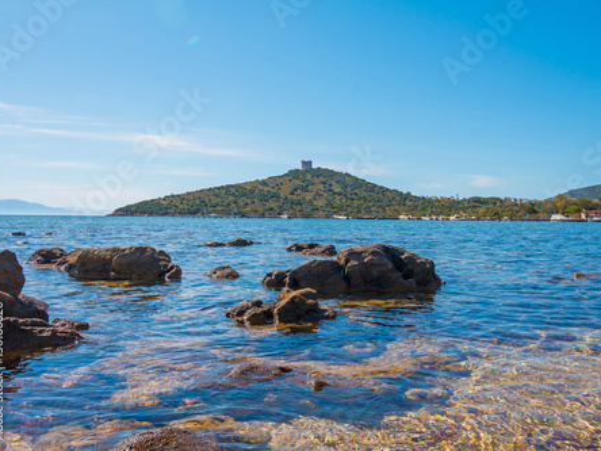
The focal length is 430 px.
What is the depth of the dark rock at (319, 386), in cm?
776.6
